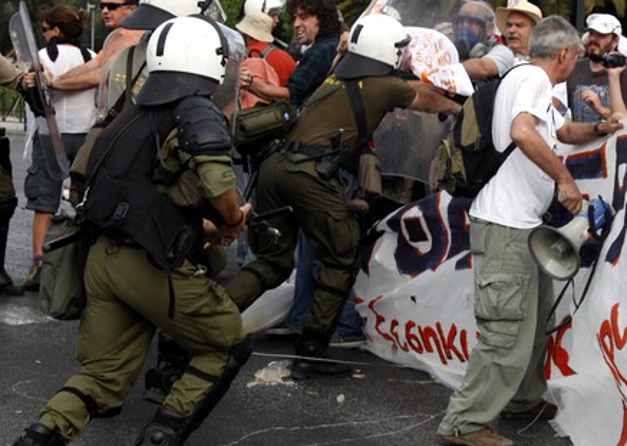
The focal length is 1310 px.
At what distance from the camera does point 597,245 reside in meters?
5.53

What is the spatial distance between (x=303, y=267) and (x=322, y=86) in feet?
3.56

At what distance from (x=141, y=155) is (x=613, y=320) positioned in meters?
2.01

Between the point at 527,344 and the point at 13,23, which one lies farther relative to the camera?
the point at 13,23

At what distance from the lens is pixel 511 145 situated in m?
5.48

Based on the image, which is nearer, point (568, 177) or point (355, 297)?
point (568, 177)

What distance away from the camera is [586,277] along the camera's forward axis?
5.60 metres

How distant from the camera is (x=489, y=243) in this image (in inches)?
218

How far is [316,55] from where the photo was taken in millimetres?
7530

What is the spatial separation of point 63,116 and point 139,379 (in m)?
2.46

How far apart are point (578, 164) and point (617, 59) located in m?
1.70

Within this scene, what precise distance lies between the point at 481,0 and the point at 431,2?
539mm

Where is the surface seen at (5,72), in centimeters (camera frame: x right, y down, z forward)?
(-199, -97, 846)

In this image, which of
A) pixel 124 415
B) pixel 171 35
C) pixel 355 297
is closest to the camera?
pixel 171 35

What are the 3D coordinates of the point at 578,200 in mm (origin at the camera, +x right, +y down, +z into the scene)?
(1091, -94, 5390)

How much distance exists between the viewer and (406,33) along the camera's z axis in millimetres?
6877

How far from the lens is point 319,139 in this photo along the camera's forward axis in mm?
6503

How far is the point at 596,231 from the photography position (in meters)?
5.40

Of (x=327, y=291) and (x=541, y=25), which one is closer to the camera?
(x=541, y=25)

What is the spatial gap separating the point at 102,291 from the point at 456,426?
1609mm

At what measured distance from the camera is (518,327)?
17.9 ft

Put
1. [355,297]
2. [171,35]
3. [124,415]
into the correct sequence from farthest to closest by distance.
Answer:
[355,297] > [124,415] > [171,35]

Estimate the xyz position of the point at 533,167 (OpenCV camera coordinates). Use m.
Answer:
(0.92, -0.23, 5.50)
